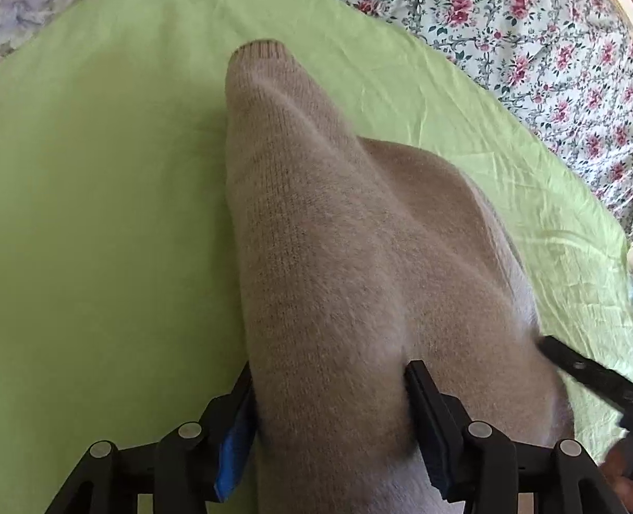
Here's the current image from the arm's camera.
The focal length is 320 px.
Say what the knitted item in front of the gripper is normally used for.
wearing to keep warm
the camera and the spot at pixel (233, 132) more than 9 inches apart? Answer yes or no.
no
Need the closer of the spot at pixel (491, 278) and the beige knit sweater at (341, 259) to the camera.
beige knit sweater at (341, 259)
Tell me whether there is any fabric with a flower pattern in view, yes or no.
yes
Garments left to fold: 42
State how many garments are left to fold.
42 garments
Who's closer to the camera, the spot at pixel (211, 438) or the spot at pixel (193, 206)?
spot at pixel (211, 438)
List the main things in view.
brown knit garment, green cloth, floral fabric, black gripper jaws
